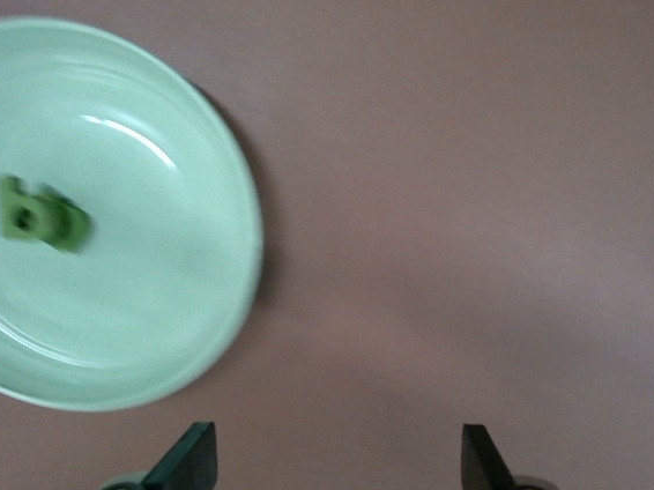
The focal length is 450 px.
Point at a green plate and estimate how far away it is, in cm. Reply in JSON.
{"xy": [230, 173], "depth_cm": 23.7}
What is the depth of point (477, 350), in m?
0.280
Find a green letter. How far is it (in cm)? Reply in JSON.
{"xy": [39, 215], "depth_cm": 23.1}
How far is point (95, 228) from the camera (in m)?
0.252
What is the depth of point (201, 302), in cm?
25.9
